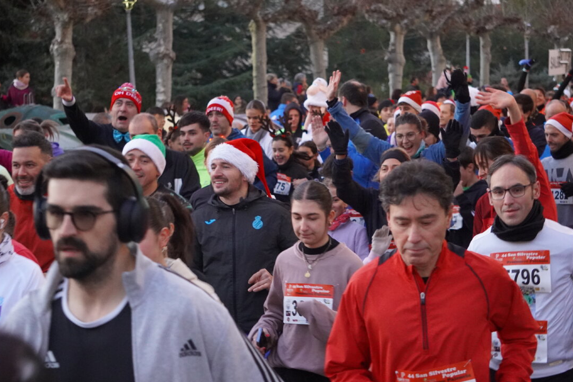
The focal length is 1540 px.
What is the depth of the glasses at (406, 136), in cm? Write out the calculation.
Endpoints: (395, 137), (416, 136)
Physical span ≈ 12.7 cm
Span in pixels = √((416 − 395)² + (137 − 136)²) = 21 px
Distance = focal length × physical span / span in pixels = 1540 × 12.7 / 21 = 931.3 cm
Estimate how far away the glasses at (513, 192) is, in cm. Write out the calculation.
Endpoints: (489, 190), (532, 185)
Physical span ≈ 15.2 cm
Span in pixels = √((532 − 489)² + (190 − 185)²) = 43 px
Distance = focal length × physical span / span in pixels = 1540 × 15.2 / 43 = 544.4 cm
